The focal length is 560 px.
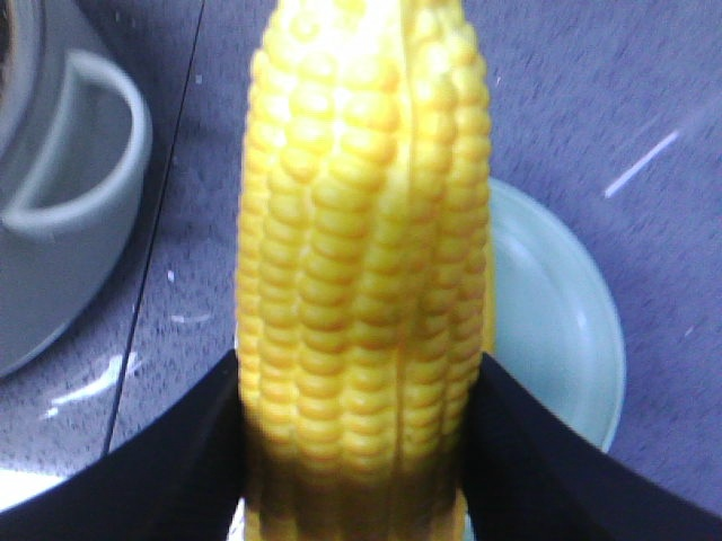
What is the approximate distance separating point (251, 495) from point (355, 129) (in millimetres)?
69

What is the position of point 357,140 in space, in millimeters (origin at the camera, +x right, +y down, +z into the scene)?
(-1, -16, 79)

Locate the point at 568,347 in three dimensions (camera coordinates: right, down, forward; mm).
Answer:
(112, 52, 307)

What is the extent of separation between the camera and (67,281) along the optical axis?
9.87 inches

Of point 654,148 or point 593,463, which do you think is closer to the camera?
point 593,463

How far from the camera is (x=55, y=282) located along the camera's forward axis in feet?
0.80

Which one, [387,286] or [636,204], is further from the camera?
[636,204]

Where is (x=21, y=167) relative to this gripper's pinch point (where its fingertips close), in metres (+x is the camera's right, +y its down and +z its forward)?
(-0.119, -0.060, 0.076)

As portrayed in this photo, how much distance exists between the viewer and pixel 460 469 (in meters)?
0.11

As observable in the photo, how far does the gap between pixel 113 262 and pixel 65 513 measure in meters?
0.24

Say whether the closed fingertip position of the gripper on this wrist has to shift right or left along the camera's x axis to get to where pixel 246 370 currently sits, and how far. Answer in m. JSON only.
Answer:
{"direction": "left", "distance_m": 0.020}

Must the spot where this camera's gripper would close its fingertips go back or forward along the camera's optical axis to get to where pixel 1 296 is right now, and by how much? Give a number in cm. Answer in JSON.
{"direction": "forward", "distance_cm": 9.9}

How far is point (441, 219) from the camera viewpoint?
0.09 metres

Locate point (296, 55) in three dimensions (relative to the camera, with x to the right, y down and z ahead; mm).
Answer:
(-10, -28, 81)

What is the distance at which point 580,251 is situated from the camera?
1.003 ft

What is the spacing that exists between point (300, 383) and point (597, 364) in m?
0.25

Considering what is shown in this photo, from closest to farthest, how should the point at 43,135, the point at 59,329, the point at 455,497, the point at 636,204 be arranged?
the point at 455,497
the point at 43,135
the point at 59,329
the point at 636,204

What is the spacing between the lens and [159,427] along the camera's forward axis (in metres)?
0.08

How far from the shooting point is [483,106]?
0.287ft

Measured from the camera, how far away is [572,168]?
0.35 m

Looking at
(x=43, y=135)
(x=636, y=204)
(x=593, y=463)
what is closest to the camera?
(x=593, y=463)

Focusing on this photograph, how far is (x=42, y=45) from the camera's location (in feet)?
0.66

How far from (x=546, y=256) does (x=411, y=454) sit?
0.24 m

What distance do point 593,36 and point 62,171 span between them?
0.34 meters

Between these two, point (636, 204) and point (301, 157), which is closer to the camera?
point (301, 157)

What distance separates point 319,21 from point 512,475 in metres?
0.07

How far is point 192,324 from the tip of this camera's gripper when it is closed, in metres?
0.20
